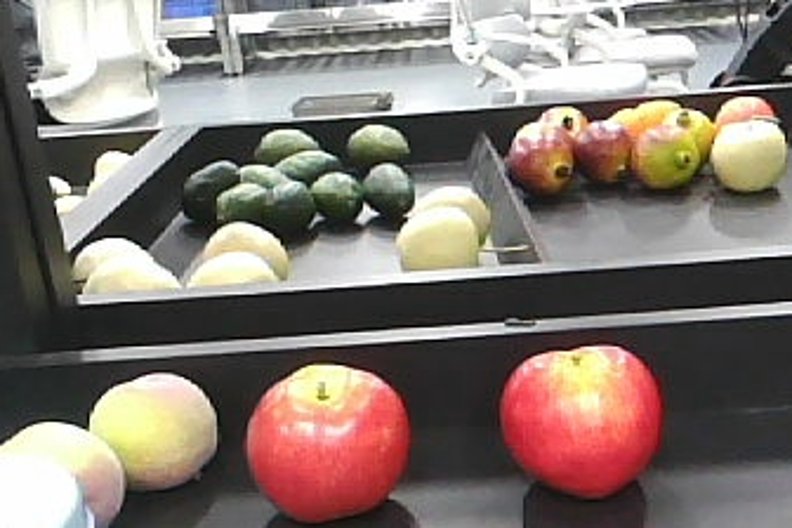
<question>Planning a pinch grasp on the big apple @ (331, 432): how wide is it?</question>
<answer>approximately 9.6 centimeters</answer>
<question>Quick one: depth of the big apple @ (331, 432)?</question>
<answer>approximately 67.2 centimeters</answer>
